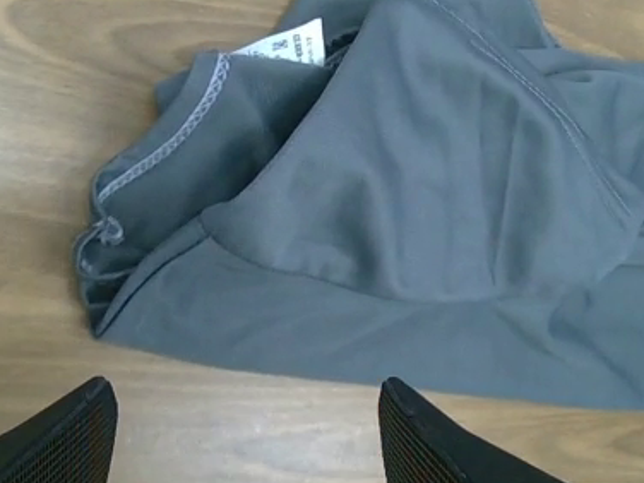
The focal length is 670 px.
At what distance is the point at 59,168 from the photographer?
225mm

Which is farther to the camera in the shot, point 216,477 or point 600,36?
point 600,36

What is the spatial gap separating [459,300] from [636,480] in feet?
0.612

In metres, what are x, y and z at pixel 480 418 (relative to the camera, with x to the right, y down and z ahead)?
(0.074, 0.084, 0.315)

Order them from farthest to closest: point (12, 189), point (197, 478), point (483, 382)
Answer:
point (483, 382), point (197, 478), point (12, 189)

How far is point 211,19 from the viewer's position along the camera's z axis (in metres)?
0.248

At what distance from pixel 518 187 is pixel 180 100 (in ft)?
0.446

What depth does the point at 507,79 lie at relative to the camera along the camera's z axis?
276mm

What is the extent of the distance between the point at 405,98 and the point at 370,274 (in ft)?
0.217

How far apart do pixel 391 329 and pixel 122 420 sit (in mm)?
118

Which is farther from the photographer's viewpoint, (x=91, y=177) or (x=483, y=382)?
(x=483, y=382)

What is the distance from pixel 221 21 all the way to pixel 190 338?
4.58 inches

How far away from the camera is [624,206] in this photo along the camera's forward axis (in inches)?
11.32

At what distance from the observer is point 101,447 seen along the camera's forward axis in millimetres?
129

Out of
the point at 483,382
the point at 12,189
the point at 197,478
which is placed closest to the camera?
the point at 12,189

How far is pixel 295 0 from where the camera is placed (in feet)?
0.858

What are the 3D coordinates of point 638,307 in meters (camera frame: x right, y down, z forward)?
(0.164, 0.035, 0.359)

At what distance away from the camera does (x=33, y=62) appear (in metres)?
0.220

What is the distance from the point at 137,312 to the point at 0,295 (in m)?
0.046

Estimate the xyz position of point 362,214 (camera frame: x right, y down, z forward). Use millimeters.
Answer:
(14, -9, 250)

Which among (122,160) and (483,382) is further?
(483,382)

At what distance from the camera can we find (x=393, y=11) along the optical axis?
25.1 centimetres

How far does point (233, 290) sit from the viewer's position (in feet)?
0.812
